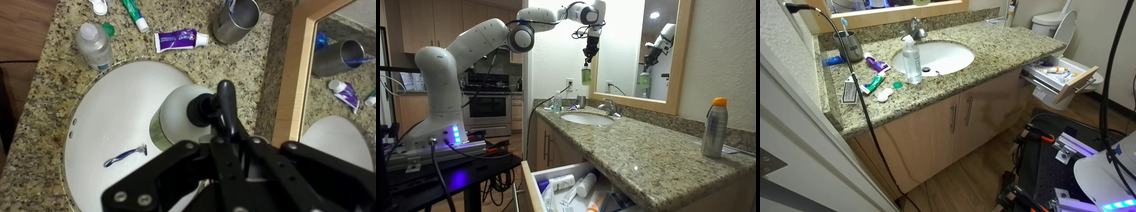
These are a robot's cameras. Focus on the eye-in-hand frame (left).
<question>What depth would a depth sensor at the camera report for the purple tube at column 179, row 40? Report lengths in centimeters. Just the number.</question>
<answer>52.7</answer>
<question>Which sits further from the lens, point column 100, row 64 or the white sink at column 117, row 100?</question>
<answer>white sink at column 117, row 100</answer>
<question>i need the depth for point column 294, row 38
Report lengths in centimeters. Just the number.</question>
<answer>52.7</answer>
<question>If I drew a straight line from the white sink at column 117, row 100 to the purple tube at column 179, row 40, how long would it be? Report lengths in centimeters. Just the number.</question>
<answer>20.9</answer>
<question>What is the distance between point column 100, row 64 and point column 115, row 23, measured point to point? Report lengths in centimeters. Just the number.</question>
<answer>13.1</answer>
<question>Where along the depth axis is point column 329, row 115, counting from the camera? Report lengths in centimeters. Just the number.</question>
<answer>67.3</answer>
<question>Identify whichever of point column 368, row 38 and point column 115, row 23 lies farther from the camera.</question>
<answer>point column 368, row 38</answer>
<question>Work out how far point column 368, row 38 is from point column 329, row 115. Report lengths in centimeters. Just the number.</question>
<answer>25.6</answer>
